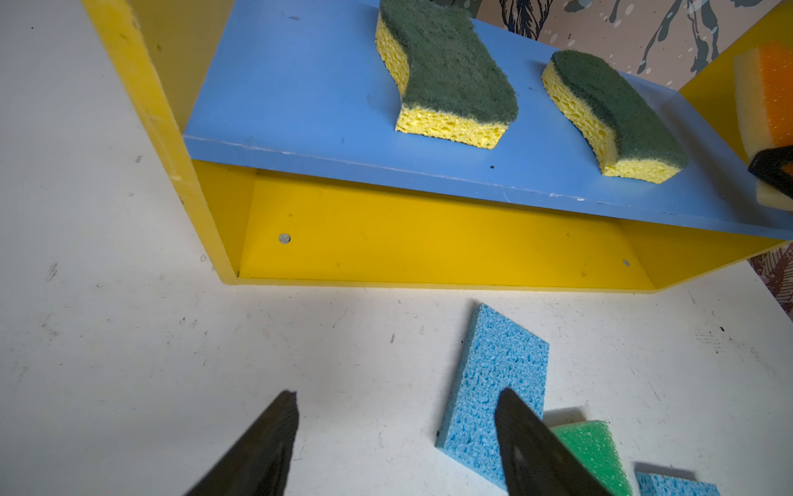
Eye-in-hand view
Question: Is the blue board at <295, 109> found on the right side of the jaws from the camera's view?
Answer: Nope.

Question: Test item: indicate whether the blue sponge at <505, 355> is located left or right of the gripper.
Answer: Relative to my fingers, the blue sponge at <505, 355> is on my right.

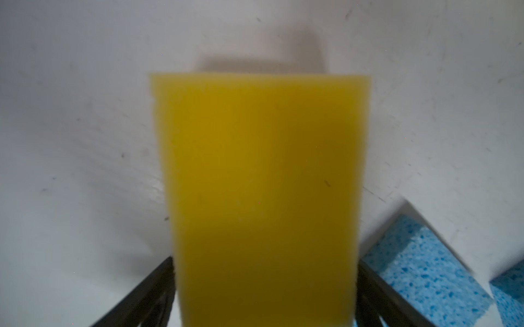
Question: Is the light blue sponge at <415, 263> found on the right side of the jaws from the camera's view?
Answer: Yep.

